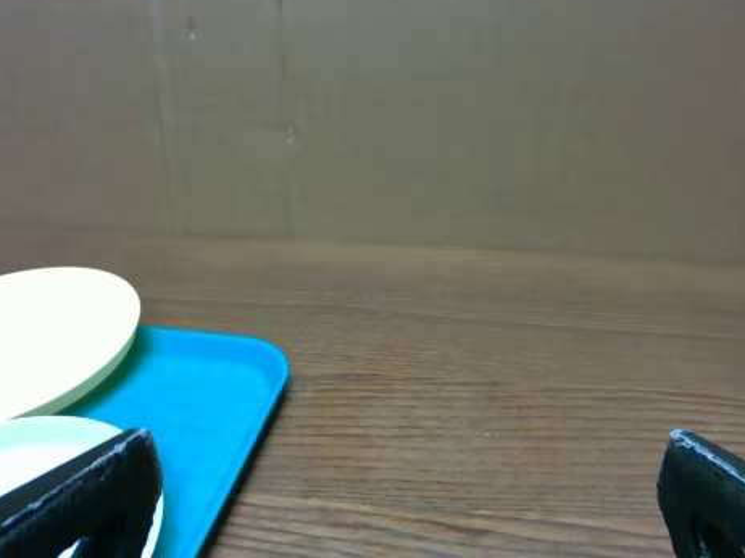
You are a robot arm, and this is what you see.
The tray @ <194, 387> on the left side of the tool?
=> yes
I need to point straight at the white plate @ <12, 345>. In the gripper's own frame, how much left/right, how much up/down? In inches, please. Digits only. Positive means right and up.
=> -12.1, -6.0
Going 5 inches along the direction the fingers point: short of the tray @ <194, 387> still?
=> yes
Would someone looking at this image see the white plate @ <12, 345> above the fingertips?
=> yes
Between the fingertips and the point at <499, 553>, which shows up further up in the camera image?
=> the fingertips
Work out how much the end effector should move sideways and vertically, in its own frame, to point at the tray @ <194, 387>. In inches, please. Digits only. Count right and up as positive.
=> -6.1, -6.5
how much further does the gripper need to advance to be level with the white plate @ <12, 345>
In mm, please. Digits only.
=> 265
